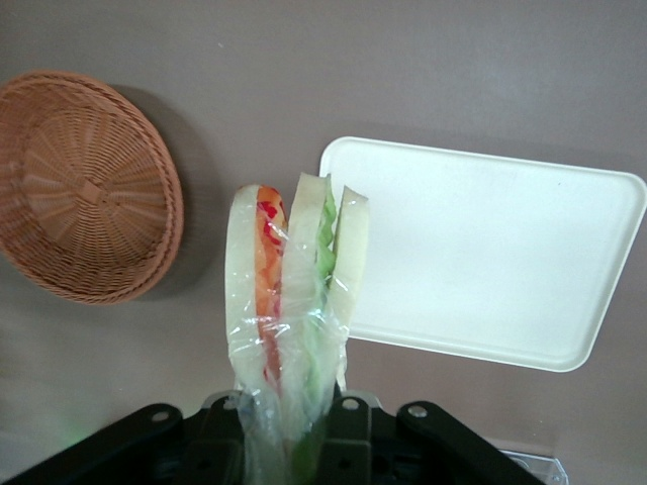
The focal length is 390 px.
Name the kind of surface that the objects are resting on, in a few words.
A plain grey surface
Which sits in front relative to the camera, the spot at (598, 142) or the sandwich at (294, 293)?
Of the spot at (598, 142) and the sandwich at (294, 293), the one in front from the camera's view is the sandwich at (294, 293).
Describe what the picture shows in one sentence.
A black gripper holds a plastic-wrapped sandwich above a grey surface, with a round wicker basket on the left and a white rectangular tray on the right.
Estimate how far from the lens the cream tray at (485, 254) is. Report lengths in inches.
The camera depth at the cream tray at (485, 254) is 19.4in.
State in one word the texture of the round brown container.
Woven
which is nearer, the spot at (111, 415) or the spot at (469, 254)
The nearer to the camera, of the spot at (111, 415) and the spot at (469, 254), is the spot at (469, 254).
